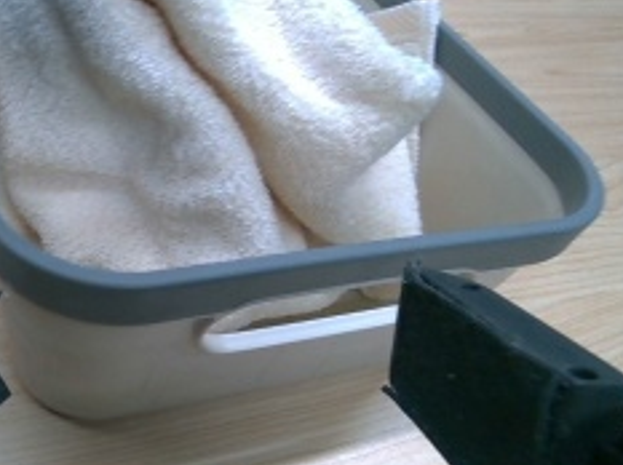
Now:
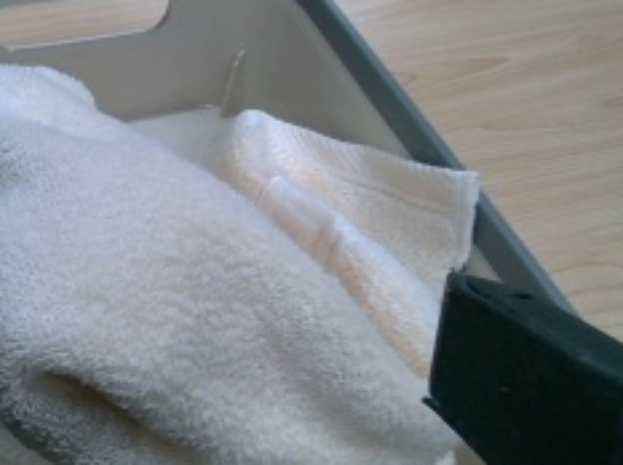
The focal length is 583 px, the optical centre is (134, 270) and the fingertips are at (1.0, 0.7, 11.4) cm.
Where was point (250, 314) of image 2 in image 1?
out of view
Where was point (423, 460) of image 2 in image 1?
[395, 119]
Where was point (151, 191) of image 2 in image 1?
out of view
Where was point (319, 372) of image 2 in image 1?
[315, 32]
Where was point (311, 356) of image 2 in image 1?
[309, 19]
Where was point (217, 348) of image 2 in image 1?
out of view
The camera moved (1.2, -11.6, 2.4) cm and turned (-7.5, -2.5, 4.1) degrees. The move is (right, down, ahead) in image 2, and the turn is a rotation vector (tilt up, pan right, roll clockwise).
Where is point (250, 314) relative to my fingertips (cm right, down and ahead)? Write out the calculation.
In image 1: out of view, so can't triangulate
Depth ≈ 12.9 cm
Right of the camera = (x - centre x) · depth / focal length = (250 - 134) · 12.9 / 583 = 2.6 cm
Down from the camera = (y - centre y) · depth / focal length = (314 - 270) · 12.9 / 583 = 1.0 cm
Offset = (right, down, depth) - fingertips = (2.6, 1.0, 12.9) - (1.0, 0.7, 11.4) = (1.6, 0.3, 1.5) cm
Would the fingertips close on that exact spot? maybe
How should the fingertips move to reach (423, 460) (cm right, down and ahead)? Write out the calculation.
In image 1: (395, 119)
Lens distortion: small
Without the rotation = (395, 119) rotated by (7.5, 2.5, -4.1) degrees = (424, 9)
Parallax in y = 9 - 460 = -451 px
Pixels from centre = 9 - 270 = -261 px
Depth = (focal length · move down - pixels from centre · move ahead) / parallax = (583 · (-11.6) - (-261) · 2.4) / (-451) = (-6762.8 - (-626.4)) / (-451) = -6136.4 / (-451) = 13.6 cm
Right of the camera = (x - centre x) · depth / focal length = (423 - 134) · 13.6 / 583 = 6.7 cm
Down from the camera = (y - centre y) · depth / focal length = (460 - 270) · 13.6 / 583 = 4.4 cm
Offset = (right, down, depth) - fingertips = (6.7, 4.4, 13.6) - (1.0, 0.7, 11.4) = (5.7, 3.7, 2.2) cm
Would the fingertips close on that exact spot? no
